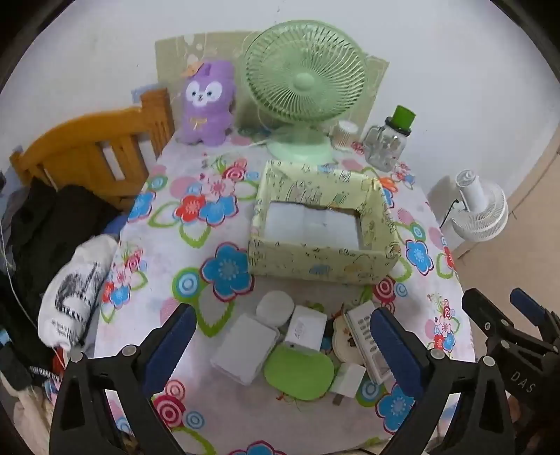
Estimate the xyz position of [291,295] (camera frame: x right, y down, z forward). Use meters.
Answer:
(0.014, 0.076, 0.309)

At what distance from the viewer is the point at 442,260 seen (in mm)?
386

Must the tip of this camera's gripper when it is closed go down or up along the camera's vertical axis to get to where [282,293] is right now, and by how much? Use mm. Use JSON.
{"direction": "down", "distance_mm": 33}

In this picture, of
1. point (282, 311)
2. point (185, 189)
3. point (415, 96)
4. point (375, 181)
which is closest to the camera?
point (282, 311)

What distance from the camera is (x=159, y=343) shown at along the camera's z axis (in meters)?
0.07

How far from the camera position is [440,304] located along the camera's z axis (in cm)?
32.8

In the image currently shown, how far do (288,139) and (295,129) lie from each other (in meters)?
0.03

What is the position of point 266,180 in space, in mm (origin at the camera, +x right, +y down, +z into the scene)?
(-22, -91, 299)

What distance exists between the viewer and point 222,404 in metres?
0.21

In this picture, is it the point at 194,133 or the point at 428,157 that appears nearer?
the point at 194,133

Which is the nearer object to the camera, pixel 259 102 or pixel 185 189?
pixel 259 102

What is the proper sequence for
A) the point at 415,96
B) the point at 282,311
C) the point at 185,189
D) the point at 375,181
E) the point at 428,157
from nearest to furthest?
the point at 282,311 < the point at 375,181 < the point at 185,189 < the point at 415,96 < the point at 428,157

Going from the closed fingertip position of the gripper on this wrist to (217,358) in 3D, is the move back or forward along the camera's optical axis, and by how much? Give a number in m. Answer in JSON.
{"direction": "forward", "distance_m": 0.093}

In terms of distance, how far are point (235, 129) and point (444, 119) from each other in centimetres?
67.9

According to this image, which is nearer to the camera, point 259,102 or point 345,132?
point 259,102

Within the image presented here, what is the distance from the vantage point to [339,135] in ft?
1.66

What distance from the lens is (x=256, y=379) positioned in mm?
241

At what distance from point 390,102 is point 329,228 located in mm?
452

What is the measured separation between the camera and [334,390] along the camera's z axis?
220 millimetres

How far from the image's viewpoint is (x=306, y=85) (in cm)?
27.2

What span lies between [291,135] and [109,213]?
2.473ft

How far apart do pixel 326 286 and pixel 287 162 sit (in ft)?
0.66

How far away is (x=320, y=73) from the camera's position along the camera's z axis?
0.821 feet

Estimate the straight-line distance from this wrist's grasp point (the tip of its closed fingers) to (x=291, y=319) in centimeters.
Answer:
15.3

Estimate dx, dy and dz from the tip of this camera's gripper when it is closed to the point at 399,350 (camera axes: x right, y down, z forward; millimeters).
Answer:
(50, 10, -57)

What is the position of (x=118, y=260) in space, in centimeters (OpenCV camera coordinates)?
(-28.4, 2.7, 29.3)

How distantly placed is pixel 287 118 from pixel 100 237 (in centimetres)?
59.6
